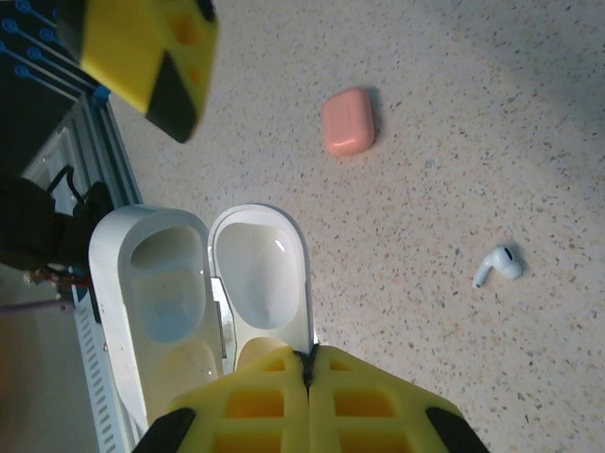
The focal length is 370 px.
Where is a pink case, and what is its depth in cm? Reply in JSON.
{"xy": [347, 110], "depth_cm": 31.4}
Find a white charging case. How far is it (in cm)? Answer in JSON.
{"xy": [154, 257], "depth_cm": 9.5}
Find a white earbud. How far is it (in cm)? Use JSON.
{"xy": [501, 259], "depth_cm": 23.4}
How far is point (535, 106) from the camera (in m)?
0.26
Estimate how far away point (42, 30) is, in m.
0.54
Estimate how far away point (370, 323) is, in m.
0.28
